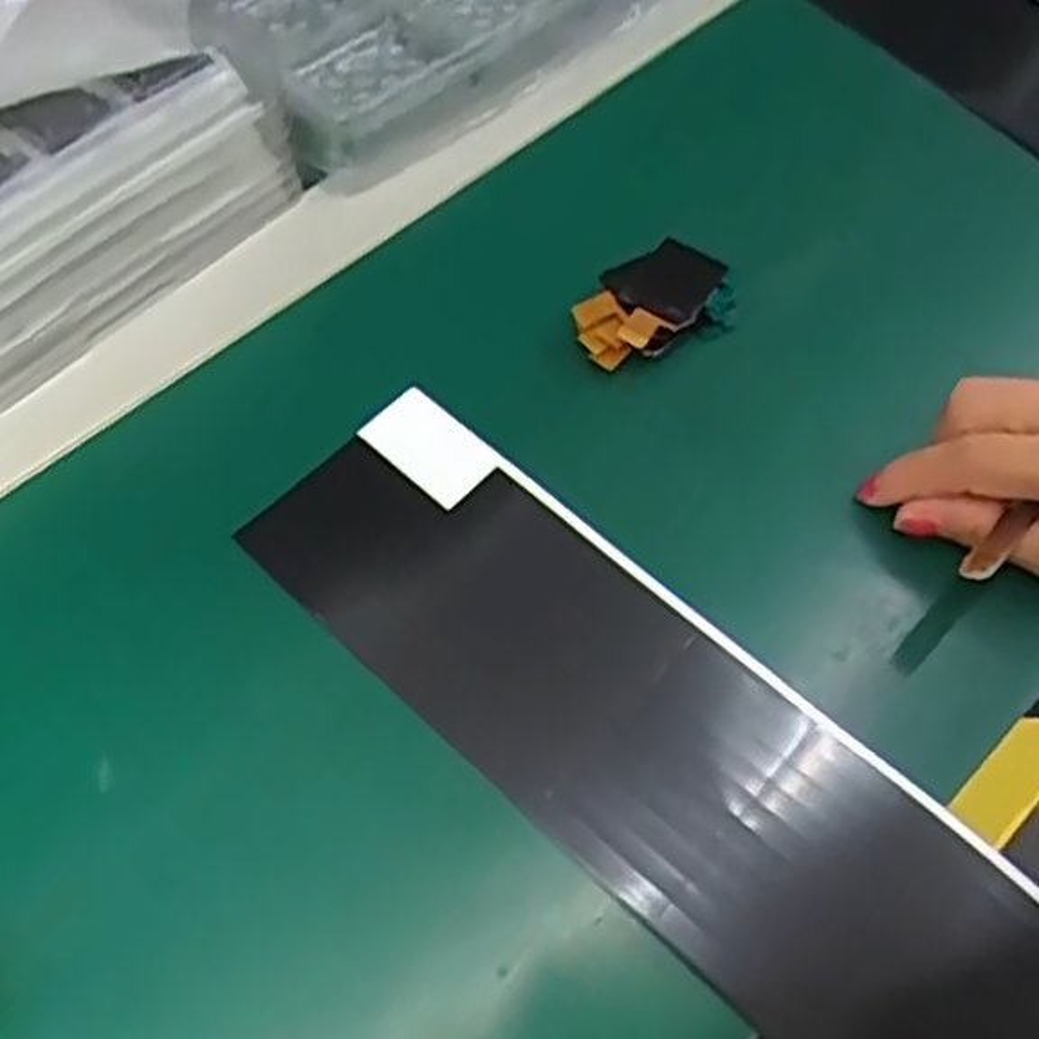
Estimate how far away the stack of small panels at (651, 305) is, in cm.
39.2
